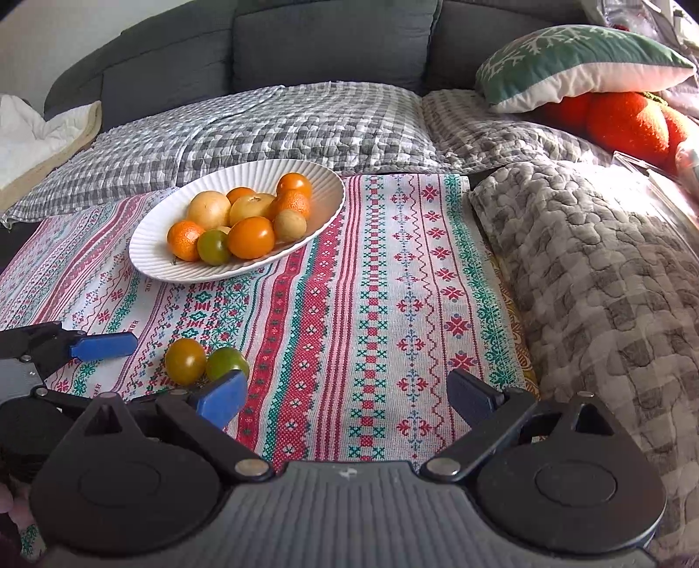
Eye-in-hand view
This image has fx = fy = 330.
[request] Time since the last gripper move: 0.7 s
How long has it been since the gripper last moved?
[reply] It has been 0.7 s since the gripper last moved.
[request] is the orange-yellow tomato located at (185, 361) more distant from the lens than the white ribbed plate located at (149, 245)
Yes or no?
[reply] No.
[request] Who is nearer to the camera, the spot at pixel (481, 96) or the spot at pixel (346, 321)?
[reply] The spot at pixel (346, 321).
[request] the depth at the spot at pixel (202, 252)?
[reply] 24.0 cm.
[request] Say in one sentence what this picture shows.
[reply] A robot gripper faces a table with a patterned cloth, where a white plate holds round fruits or vegetables and a couple more lie on the cloth.
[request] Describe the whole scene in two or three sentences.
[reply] A table is covered with a striped cloth in red, green and white, with a white ribbed plate of orange, yellow and green round produce on it. Behind it is a dark grey sofa with a quilted checked cover, a green and white pillow and a plush-looking orange-red object. Black gripper parts with blue pads show at the bottom and left of the view.
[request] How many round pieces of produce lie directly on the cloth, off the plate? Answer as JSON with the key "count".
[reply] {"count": 2}
